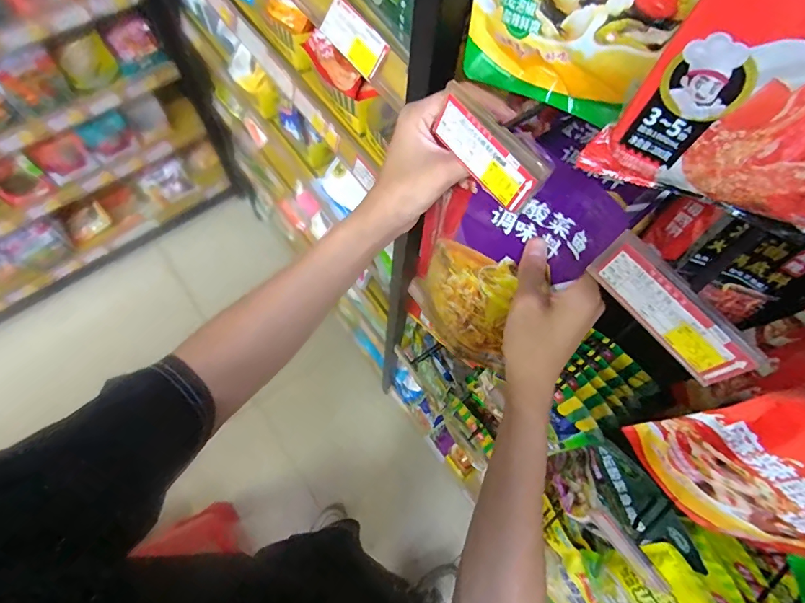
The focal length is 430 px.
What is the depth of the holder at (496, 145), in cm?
31.7
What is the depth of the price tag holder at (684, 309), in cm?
26.3
